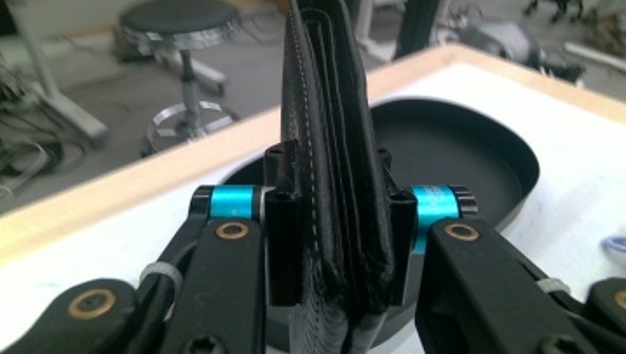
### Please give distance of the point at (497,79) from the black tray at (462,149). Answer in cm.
19.8 centimetres

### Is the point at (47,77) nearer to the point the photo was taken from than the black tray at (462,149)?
no

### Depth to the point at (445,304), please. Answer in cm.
7.1 centimetres

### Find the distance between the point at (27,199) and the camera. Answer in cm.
111.7 centimetres

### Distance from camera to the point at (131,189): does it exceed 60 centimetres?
no

